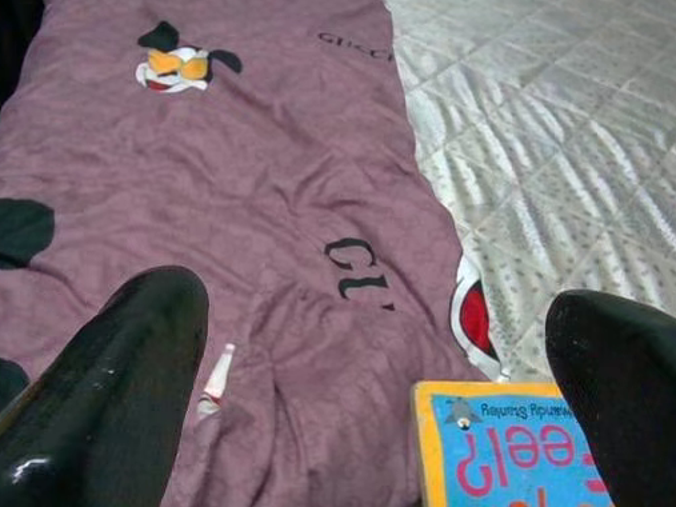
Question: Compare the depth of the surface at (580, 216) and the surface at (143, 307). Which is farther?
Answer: The surface at (580, 216)

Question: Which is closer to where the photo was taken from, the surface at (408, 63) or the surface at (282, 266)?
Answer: The surface at (282, 266)

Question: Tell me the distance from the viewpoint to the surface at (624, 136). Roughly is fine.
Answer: 65 centimetres

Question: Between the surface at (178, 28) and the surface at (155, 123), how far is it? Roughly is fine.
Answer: 19 centimetres

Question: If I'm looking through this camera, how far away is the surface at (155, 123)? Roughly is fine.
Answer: 55 centimetres

